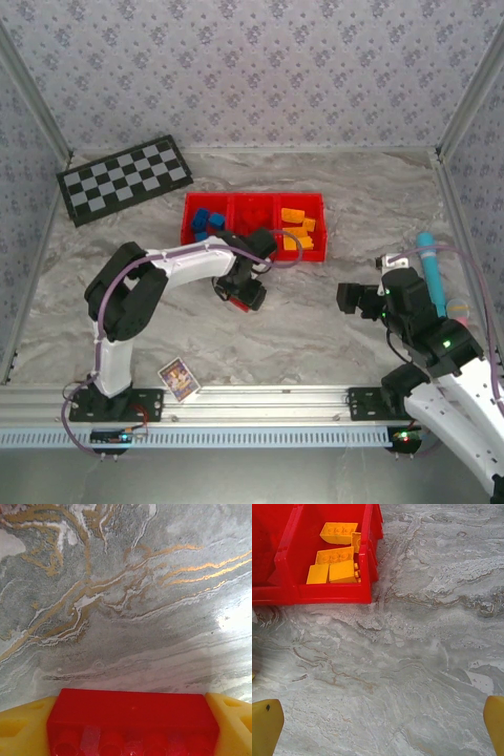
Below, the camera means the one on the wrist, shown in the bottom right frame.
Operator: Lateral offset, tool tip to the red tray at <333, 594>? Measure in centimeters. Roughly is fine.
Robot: left by 7
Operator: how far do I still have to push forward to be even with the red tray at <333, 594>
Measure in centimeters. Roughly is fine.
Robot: 21
